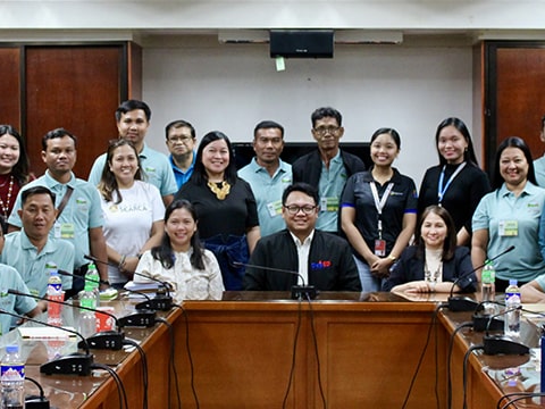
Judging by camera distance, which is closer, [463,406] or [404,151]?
[463,406]

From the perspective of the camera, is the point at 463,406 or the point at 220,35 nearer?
the point at 463,406

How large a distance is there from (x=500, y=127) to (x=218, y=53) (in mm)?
2244

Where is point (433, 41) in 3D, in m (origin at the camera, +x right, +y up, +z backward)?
(1.26, 1.27, -7.88)

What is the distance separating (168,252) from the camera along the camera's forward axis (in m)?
4.73

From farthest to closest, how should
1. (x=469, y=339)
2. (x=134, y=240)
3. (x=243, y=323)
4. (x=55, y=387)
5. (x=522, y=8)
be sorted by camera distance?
1. (x=522, y=8)
2. (x=134, y=240)
3. (x=243, y=323)
4. (x=469, y=339)
5. (x=55, y=387)

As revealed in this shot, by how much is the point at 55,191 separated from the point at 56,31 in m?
2.78

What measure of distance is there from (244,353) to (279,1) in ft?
11.6

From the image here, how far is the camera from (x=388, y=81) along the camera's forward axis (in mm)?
7946

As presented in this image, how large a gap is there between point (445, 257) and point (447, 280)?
0.11 metres

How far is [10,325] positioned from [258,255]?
1.28 metres

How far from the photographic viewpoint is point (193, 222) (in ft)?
15.6

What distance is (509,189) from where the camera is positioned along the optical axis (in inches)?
204

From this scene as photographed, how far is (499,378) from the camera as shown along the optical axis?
2851 mm

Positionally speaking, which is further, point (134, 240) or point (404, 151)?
point (404, 151)

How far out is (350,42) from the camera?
7.73 metres

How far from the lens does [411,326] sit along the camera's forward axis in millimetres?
4358

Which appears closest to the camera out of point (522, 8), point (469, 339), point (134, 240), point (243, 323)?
point (469, 339)

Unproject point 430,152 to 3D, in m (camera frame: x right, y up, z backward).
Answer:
(1.25, 0.41, -7.98)

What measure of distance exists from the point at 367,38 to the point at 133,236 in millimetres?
3052

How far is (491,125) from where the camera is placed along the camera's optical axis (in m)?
7.48

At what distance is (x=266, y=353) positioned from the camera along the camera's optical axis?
4419 mm

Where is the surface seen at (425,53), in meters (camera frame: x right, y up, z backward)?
(1.20, 1.18, -7.91)
